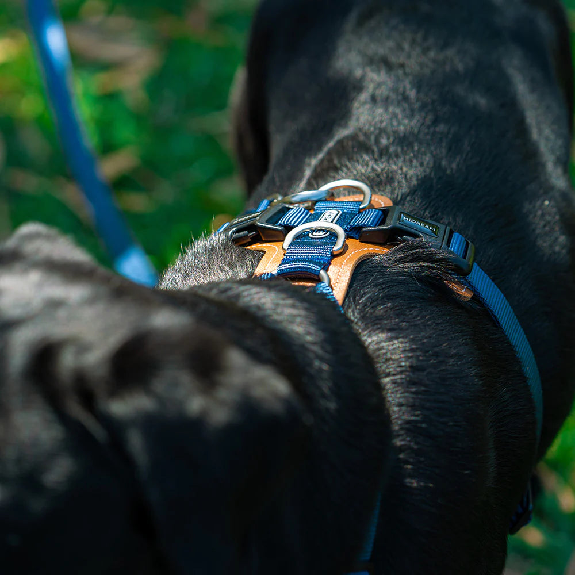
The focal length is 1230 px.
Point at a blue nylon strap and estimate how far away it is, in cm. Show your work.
Position in the image: (506, 325)
Opposite edges: (457, 233), (540, 433)
Apparent size = √((540 - 457)² + (433 - 233)²) = 217 px
True size ≈ 14.3 cm
Distance from the camera = focal length · true size / apparent size = 1230 · 14.3 / 217 = 81.1 cm
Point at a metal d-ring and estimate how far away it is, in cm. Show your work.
Position in the image: (318, 226)
Opposite edges: (288, 233), (345, 234)
Apparent size = √((345 - 288)² + (234 - 233)²) = 57 px
True size ≈ 3.6 cm
Distance from the camera = focal length · true size / apparent size = 1230 · 3.6 / 57 = 77.7 cm
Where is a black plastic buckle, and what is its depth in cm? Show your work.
Position in the image: (415, 230)
Opposite edges: (364, 227), (474, 254)
Apparent size = √((474 - 364)² + (254 - 227)²) = 113 px
True size ≈ 7.2 cm
Distance from the camera = focal length · true size / apparent size = 1230 · 7.2 / 113 = 78.4 cm
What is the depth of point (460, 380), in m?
0.754
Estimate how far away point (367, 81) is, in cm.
96.8
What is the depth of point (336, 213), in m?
0.787
